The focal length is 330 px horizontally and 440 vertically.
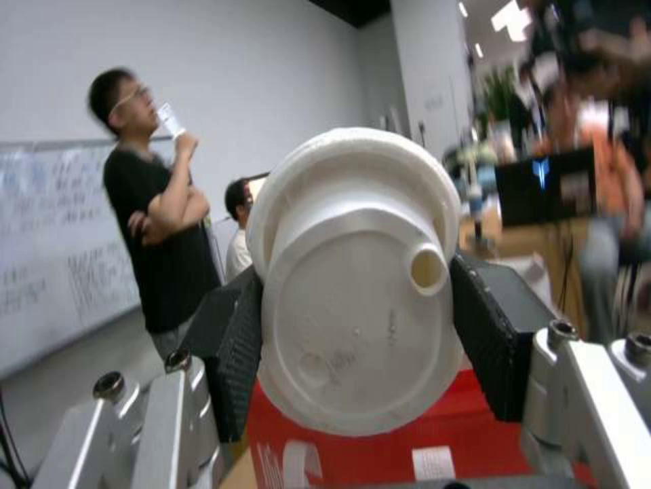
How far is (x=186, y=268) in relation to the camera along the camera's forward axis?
4.440 feet

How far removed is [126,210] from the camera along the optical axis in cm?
125.2

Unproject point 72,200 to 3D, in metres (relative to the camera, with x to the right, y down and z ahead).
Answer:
(-1.524, -0.213, 1.965)

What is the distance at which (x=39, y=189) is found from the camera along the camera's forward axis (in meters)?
1.857

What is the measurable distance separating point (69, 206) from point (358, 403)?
2.413 m

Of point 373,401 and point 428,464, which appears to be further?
point 428,464

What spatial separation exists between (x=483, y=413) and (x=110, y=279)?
7.926 feet

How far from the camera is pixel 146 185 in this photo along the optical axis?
4.152ft

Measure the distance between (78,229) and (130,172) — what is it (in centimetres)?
105.9

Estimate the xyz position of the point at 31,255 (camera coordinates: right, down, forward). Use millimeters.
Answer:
(-1640, 30, 1819)

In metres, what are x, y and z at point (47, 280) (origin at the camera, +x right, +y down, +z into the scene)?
(-1.593, 0.142, 1.867)

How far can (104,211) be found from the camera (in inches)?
82.25

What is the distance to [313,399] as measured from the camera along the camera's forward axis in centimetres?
11.4

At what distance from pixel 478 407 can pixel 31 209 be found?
2394 millimetres

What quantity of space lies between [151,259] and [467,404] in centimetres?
134.6

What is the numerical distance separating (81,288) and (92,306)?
0.106 metres

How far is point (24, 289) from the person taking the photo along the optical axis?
70.78 inches

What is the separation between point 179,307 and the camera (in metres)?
1.327

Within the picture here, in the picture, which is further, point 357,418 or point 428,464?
point 428,464

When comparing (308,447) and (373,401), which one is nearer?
(373,401)

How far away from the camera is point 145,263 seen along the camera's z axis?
1302 mm
